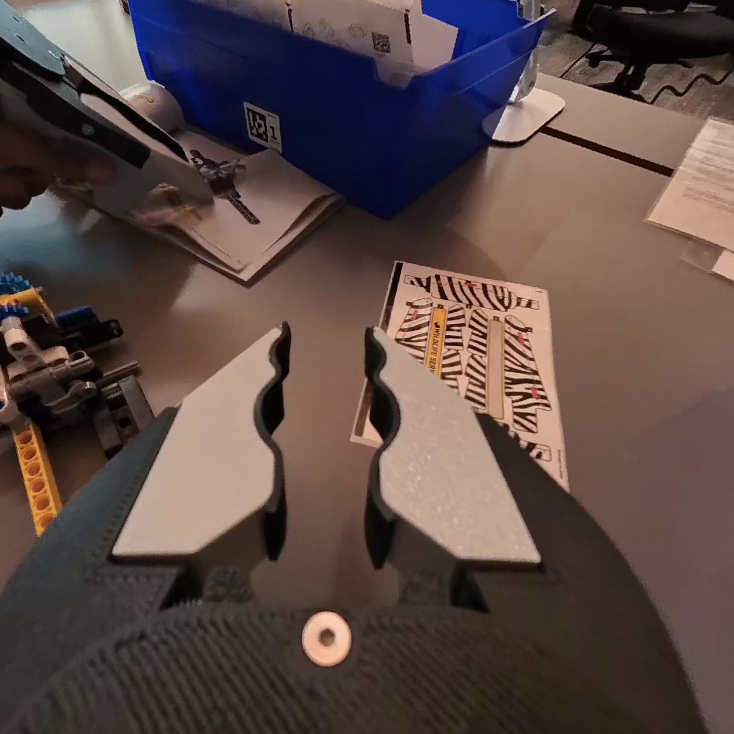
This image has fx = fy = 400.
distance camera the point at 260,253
27 cm

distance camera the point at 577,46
297 cm

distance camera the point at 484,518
7 cm

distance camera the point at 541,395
23 cm

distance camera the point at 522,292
28 cm

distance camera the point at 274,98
29 cm

